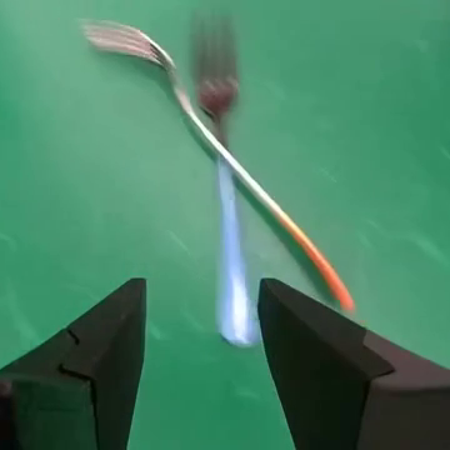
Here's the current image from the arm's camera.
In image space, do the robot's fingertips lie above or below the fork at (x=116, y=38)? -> below
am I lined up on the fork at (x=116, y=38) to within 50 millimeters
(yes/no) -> no
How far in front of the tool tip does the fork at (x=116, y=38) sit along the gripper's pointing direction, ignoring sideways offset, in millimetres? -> 168
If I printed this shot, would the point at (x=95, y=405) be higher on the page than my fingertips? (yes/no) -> no
